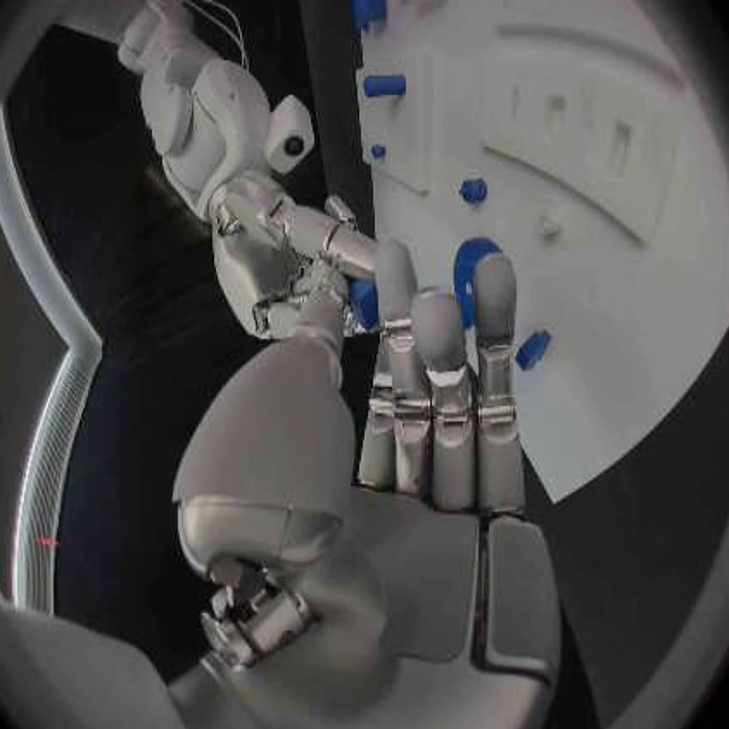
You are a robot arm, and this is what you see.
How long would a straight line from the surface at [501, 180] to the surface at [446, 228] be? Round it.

8 cm

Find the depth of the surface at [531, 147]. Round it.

9 cm

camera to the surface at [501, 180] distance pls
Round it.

13 cm

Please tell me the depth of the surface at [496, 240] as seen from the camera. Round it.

15 cm

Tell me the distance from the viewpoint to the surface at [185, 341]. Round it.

98 cm

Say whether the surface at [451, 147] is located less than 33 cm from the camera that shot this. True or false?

true

